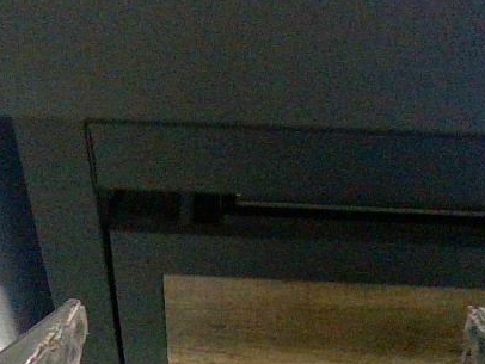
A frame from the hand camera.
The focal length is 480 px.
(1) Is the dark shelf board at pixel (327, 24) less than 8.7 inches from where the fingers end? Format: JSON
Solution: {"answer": true}
